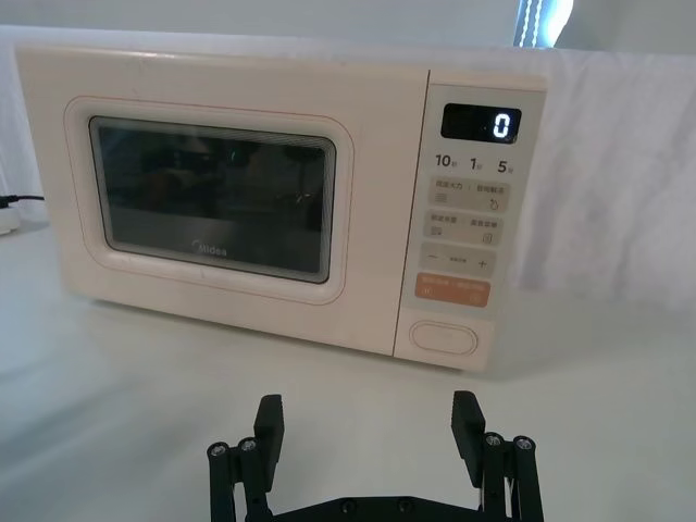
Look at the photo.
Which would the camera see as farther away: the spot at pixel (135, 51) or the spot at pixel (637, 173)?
spot at pixel (637, 173)
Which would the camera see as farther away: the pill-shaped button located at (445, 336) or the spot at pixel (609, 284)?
spot at pixel (609, 284)
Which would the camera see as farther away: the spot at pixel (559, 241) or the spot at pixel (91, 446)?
spot at pixel (559, 241)
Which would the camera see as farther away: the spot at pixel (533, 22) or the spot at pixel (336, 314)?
spot at pixel (533, 22)
